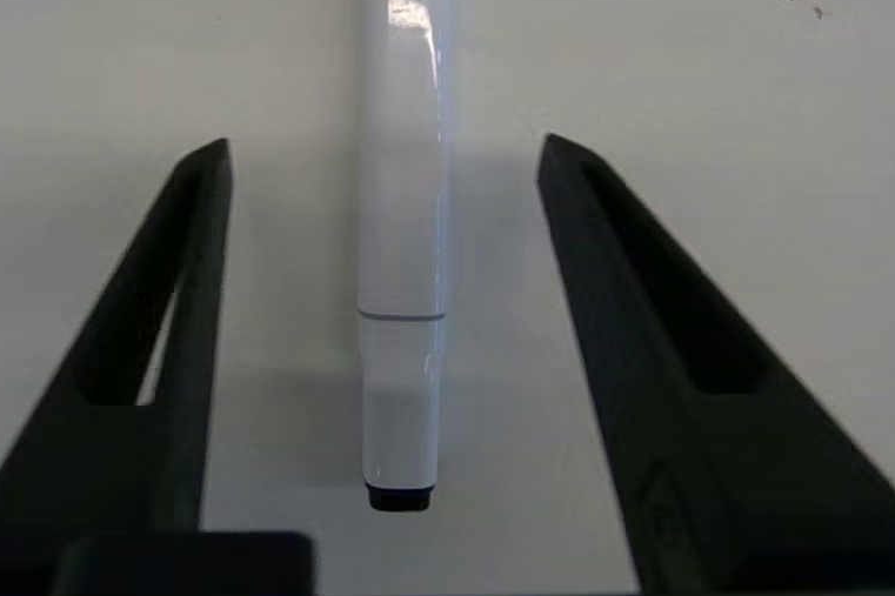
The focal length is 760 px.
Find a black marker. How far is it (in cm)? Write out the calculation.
Location: (403, 154)
Endpoints: (362, 137), (451, 138)
Apparent span = sqrt((451 - 362)**2 + (138 - 137)**2) = 89 px
True span ~ 1.7 cm
Distance = focal length * true span / apparent span = 760 * 1.7 / 89 = 14.5 cm
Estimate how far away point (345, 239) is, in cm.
15.0
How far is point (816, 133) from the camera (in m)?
0.145
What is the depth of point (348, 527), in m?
0.153
